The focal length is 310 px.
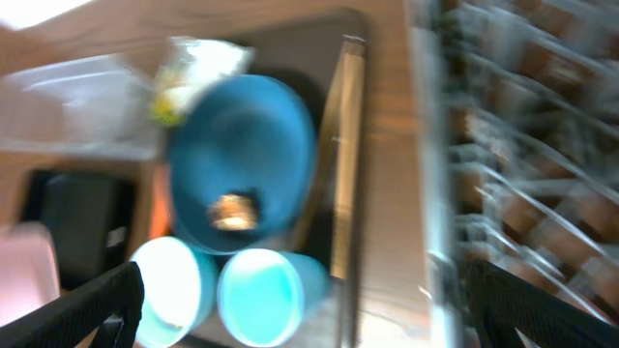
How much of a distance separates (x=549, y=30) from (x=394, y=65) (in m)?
0.134

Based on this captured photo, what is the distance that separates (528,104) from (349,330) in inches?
10.11

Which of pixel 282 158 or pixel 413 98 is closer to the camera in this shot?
pixel 413 98

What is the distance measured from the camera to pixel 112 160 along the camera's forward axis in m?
0.521

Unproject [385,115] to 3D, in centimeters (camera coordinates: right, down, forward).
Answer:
(8.3, -6.0, 32.9)

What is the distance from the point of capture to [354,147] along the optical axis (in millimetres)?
333

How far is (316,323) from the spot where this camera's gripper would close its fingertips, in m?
0.252

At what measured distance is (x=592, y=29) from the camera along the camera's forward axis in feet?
0.820

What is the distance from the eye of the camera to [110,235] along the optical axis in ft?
1.450

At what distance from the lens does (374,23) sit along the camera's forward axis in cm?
35.3

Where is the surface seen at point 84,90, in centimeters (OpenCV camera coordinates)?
(-39.1, -14.5, 54.8)

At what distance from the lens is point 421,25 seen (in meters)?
0.224

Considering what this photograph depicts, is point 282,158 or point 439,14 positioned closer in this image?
point 439,14

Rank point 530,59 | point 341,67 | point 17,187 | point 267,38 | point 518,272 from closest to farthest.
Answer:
1. point 518,272
2. point 530,59
3. point 341,67
4. point 267,38
5. point 17,187

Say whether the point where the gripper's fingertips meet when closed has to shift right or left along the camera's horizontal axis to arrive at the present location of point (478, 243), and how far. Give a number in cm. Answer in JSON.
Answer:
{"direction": "right", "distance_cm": 14.1}

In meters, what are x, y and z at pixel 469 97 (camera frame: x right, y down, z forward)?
(0.145, -0.067, 0.277)

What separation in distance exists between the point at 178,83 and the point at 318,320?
0.349m

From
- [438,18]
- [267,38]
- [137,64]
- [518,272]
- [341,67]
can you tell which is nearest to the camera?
[518,272]

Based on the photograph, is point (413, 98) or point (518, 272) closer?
point (518, 272)

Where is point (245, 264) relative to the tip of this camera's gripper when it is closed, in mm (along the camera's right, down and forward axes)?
(-54, 47, 185)

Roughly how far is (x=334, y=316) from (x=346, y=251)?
0.065 m

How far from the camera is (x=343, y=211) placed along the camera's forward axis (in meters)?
0.324

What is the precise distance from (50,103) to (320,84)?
55.5 cm

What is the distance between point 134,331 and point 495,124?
0.286 m

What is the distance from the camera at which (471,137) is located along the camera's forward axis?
0.922 feet

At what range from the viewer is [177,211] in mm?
377

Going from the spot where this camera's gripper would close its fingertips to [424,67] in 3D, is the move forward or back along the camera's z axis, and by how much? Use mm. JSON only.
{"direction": "forward", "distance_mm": 124}
